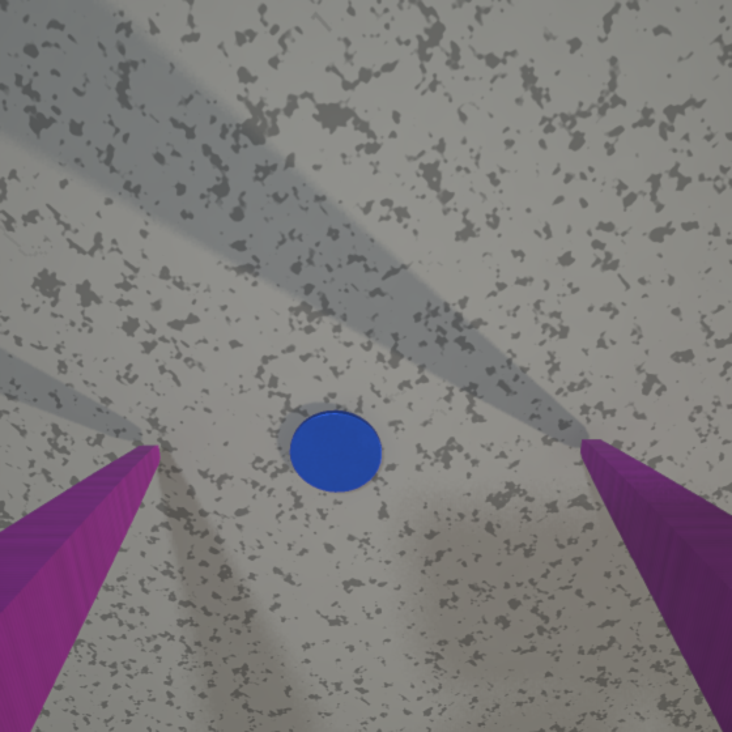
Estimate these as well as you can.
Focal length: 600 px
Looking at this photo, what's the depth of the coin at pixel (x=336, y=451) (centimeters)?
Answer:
The camera is separated from the coin at pixel (x=336, y=451) by 14.2 cm.
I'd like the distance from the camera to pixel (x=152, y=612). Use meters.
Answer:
The distance from the camera to pixel (x=152, y=612) is 0.166 m.
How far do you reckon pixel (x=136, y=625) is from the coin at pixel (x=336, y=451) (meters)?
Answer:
Between pixel (x=136, y=625) and the coin at pixel (x=336, y=451), the distance is 0.083 m.
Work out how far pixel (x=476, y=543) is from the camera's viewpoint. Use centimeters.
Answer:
From the lens, pixel (x=476, y=543) is about 15.4 cm away.
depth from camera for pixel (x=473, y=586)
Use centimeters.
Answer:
The depth of pixel (x=473, y=586) is 16.0 cm.
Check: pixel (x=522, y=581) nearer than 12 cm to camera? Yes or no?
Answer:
no
